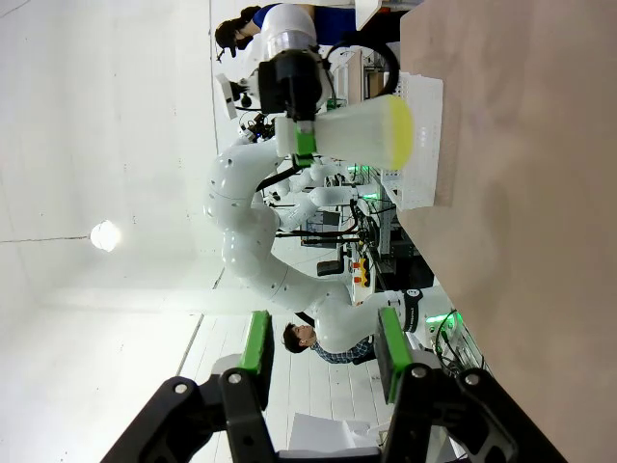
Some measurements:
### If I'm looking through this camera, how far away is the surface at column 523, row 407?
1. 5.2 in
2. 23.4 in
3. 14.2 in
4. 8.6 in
3. 14.2 in

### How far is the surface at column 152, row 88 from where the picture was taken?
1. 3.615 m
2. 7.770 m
1. 3.615 m

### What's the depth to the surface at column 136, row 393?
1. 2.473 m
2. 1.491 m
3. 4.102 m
1. 2.473 m

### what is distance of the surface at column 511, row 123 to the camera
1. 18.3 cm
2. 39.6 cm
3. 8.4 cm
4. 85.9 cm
2. 39.6 cm

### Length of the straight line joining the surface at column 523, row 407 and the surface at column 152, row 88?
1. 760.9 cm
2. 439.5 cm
2. 439.5 cm

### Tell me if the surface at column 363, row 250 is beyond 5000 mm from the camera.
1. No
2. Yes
1. No

